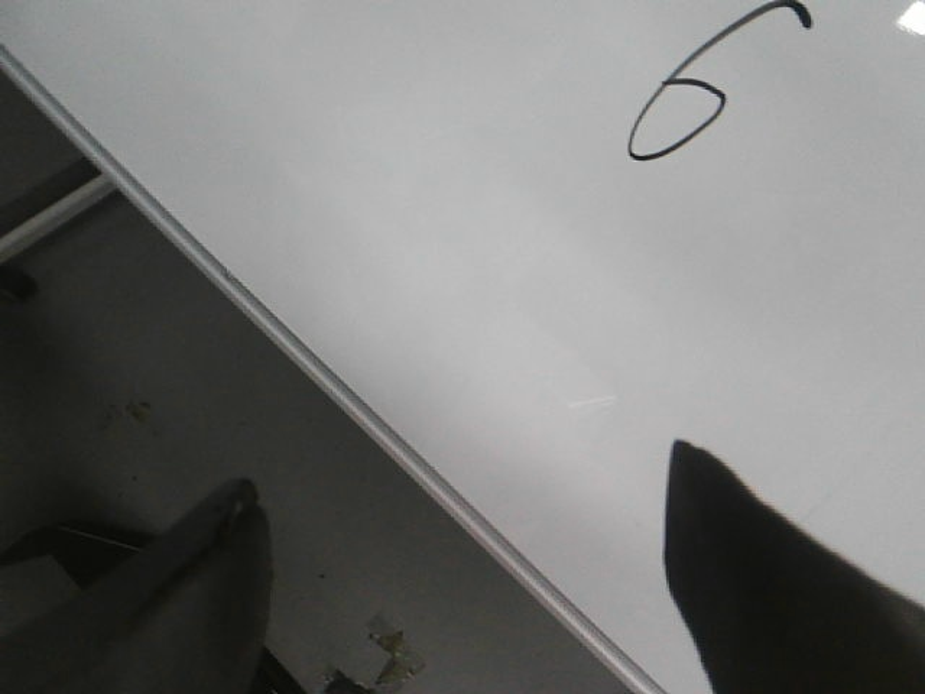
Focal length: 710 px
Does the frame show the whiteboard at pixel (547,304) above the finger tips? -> Yes.
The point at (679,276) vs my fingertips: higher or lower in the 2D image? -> In the 2D image, the point at (679,276) appears higher than the fingertips.
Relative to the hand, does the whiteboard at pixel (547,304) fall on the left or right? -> Relative to the end effector, the whiteboard at pixel (547,304) falls on the right.
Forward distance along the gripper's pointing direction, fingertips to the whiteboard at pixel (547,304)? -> Projected onto the approach axis, the distance from the fingertips to the whiteboard at pixel (547,304) comes to 256 millimeters.
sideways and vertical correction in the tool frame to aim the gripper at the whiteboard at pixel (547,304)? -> To center the whiteboard at pixel (547,304) on the tool axis, the gripper moves 42 millimeters to the right and 47 millimeters down.
